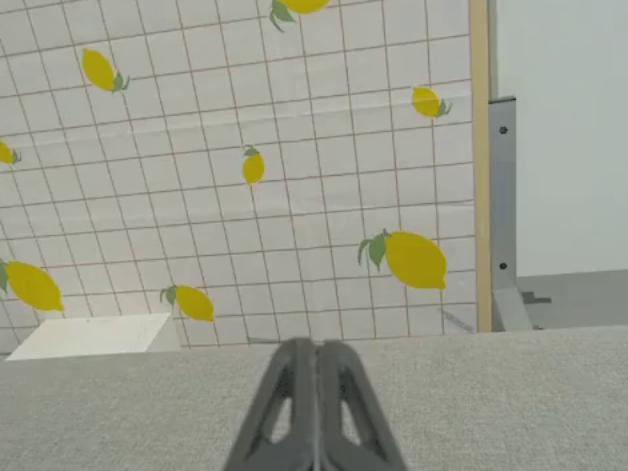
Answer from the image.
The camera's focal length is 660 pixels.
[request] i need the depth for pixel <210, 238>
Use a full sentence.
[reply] Pixel <210, 238> appears at a camera distance of 94.8 centimetres.
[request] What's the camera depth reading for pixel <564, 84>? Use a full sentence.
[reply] The distance from the camera to pixel <564, 84> is 98.1 centimetres.
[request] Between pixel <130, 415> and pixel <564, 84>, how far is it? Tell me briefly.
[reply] Straight-line distance, pixel <564, 84> to pixel <130, 415>: 83.3 centimetres.
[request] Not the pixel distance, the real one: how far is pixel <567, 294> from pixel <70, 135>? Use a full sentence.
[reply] Going straight from pixel <567, 294> to pixel <70, 135> covers 81.6 centimetres.
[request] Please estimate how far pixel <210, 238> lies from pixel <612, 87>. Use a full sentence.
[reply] The segment joining pixel <210, 238> and pixel <612, 87> has a length of 61.4 centimetres.
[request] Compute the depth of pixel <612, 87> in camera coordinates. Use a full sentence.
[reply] Pixel <612, 87> sits 97.1 centimetres from the camera.
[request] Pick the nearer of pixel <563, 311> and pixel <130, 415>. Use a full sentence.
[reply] Comparing pixel <563, 311> and pixel <130, 415>, the smaller distance from the camera belongs to pixel <130, 415>.
